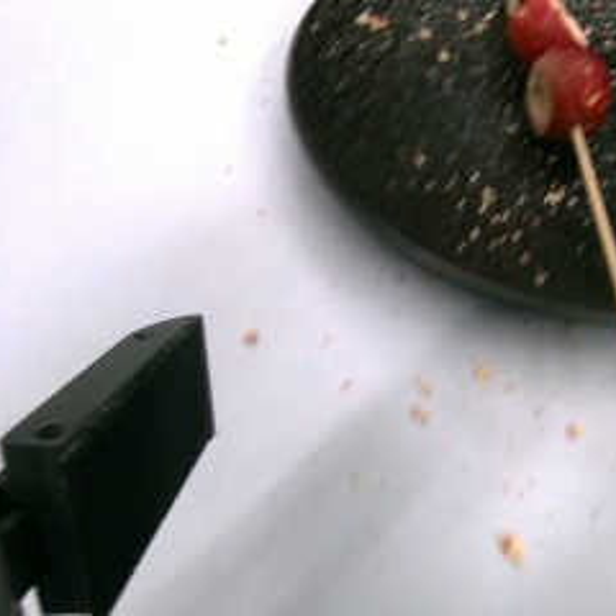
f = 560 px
Which direction must the cored red fruit at (x=568, y=96) be moved, horizontally, to be centred in the photograph?
(A) right
(B) left
B

is the cored red fruit at (x=568, y=96) less than 1.8 cm across
(A) Yes
(B) No
B

